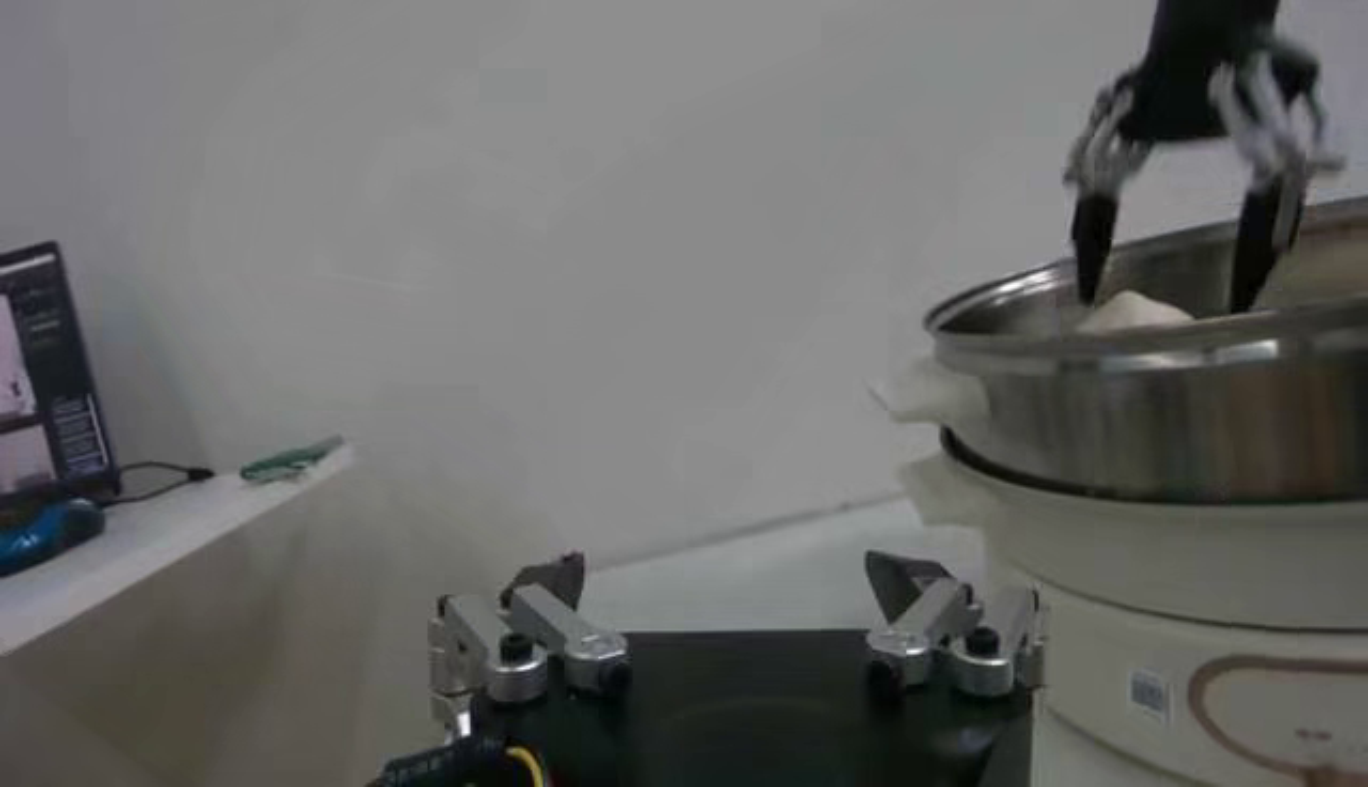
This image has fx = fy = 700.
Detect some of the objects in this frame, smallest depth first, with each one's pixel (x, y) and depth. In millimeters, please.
1. stainless steel steamer pot: [1268, 403]; 247 mm
2. white electric cooker: [1185, 507]; 272 mm
3. blue computer mouse: [65, 525]; 472 mm
4. green flat object: [289, 463]; 568 mm

